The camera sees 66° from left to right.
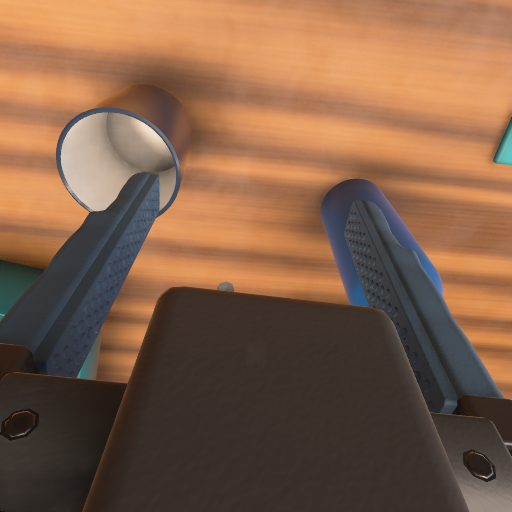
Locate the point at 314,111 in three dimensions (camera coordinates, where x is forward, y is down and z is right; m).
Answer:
(0.329, -0.122, 0.049)

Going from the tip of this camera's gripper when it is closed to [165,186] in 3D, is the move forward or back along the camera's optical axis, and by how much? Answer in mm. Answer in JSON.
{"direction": "forward", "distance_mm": 146}

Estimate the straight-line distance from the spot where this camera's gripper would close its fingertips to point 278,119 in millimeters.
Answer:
191

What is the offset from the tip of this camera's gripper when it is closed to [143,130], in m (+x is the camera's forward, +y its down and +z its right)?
(0.163, -0.084, -0.095)

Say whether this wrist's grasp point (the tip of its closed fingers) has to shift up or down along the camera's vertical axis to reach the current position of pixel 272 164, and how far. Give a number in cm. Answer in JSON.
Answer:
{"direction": "up", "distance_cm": 6.1}

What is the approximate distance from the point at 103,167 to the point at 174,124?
0.255 ft

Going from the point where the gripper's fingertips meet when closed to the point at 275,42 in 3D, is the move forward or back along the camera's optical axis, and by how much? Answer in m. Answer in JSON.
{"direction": "forward", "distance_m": 0.134}

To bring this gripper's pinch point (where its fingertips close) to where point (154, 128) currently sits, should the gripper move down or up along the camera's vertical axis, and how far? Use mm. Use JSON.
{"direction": "up", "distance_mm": 57}

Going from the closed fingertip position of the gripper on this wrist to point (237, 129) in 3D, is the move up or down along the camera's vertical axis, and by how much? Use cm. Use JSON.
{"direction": "up", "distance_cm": 8.7}

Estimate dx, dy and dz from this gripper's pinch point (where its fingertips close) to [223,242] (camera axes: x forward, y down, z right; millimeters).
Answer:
(231, 8, -33)

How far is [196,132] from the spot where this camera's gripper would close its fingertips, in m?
0.197

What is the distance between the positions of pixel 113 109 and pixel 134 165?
11.4 cm

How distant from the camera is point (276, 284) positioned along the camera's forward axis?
16.88 inches

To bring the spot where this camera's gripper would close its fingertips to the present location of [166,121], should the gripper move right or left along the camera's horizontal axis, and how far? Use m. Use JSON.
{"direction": "left", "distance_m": 0.060}

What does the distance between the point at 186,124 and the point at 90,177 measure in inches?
3.28

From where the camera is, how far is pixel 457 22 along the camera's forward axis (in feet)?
0.970

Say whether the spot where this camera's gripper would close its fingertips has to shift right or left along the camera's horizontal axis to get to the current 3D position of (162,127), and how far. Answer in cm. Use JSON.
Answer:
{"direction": "left", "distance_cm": 5.9}

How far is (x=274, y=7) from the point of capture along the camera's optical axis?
28.9 centimetres

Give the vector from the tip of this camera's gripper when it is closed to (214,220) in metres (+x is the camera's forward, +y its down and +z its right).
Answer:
(0.217, -0.013, -0.041)

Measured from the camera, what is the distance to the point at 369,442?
0.116 ft
